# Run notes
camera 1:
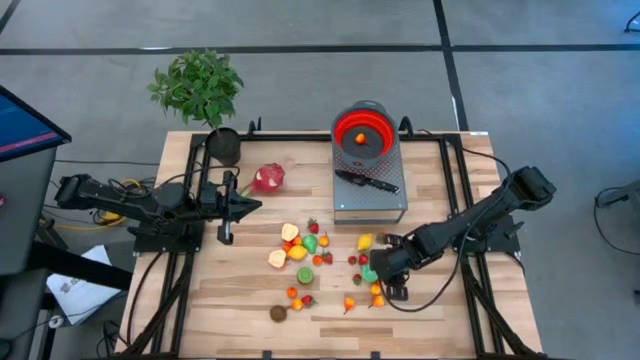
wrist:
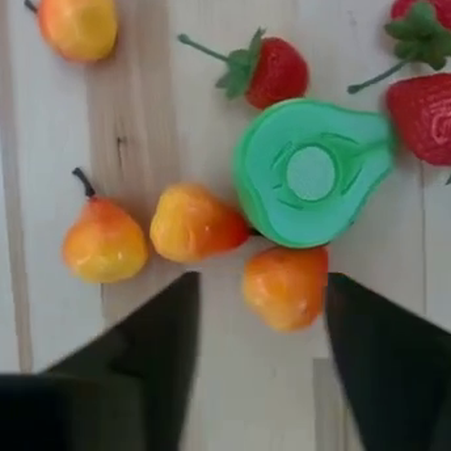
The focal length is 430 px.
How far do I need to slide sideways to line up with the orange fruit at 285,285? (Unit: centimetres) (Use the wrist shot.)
1.1 cm to the right

